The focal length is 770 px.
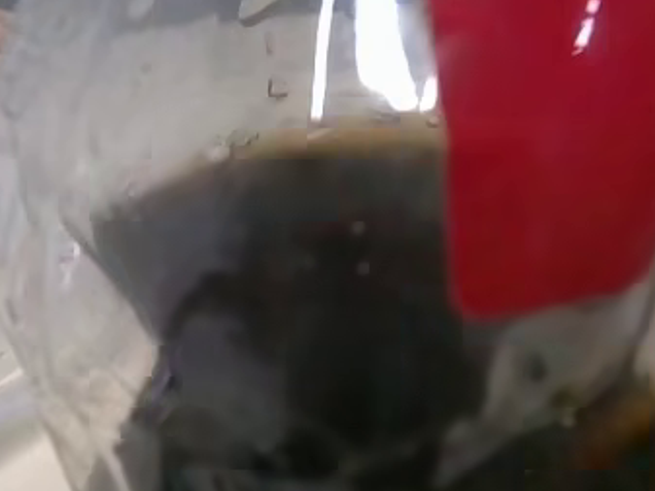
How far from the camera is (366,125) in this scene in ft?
0.475

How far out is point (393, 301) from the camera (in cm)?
11.6

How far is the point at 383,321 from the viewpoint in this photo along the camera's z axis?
0.112m

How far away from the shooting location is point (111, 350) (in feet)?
0.414

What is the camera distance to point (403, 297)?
0.381 ft

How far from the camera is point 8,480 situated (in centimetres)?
19.4

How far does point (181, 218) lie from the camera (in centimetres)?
13.8

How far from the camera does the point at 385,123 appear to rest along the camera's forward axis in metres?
0.144

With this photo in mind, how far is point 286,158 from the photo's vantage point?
0.465ft
